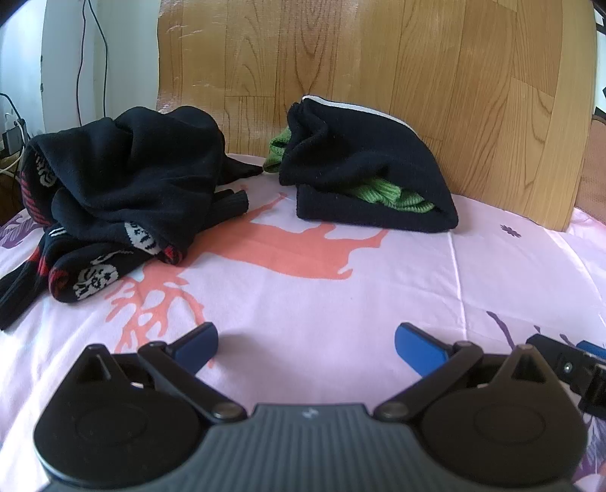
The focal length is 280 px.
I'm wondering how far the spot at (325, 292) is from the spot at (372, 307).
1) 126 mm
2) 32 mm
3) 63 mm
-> 2) 32 mm
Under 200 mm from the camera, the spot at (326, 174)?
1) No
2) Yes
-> 1) No
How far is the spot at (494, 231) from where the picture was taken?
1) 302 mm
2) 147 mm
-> 1) 302 mm
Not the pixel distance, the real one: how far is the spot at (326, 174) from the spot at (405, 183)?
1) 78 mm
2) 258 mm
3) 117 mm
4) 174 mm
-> 1) 78 mm
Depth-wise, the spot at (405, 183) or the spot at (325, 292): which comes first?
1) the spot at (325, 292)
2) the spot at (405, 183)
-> 1) the spot at (325, 292)
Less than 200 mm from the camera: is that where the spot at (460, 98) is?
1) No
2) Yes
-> 1) No
